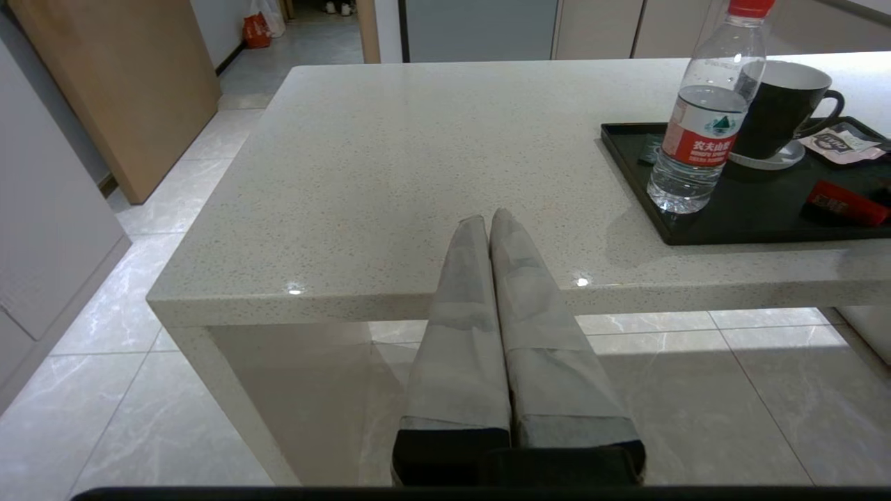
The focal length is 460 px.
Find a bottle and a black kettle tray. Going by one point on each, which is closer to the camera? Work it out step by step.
Bottle: at (725, 68), depth ≈ 40.9 cm
Black kettle tray: at (756, 211), depth ≈ 51.2 cm
Comparison: 40.9 < 51.2
Answer: bottle
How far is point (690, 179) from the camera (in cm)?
47.1
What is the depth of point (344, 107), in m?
0.734
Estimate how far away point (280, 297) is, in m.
0.418
